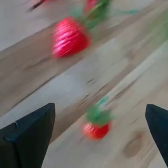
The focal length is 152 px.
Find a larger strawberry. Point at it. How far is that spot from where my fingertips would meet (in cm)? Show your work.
Where the fingertips would meet: at (99, 111), depth ≈ 11.0 cm
Larger strawberry: at (70, 38), depth ≈ 12.4 cm
Forward = object depth - fingertip depth = 12.4 - 11.0 = 1.4 cm
Right of the fingertips ≈ -2.3 cm
Down from the fingertips ≈ -5.8 cm
Straight-line distance = sqrt(forward^2 + right^2 + down^2) = sqrt(1.4^2 + (-2.3)^2 + (-5.8)^2) = 6.4 cm
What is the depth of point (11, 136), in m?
0.060
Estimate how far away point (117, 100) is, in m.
0.162
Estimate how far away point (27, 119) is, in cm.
7.7
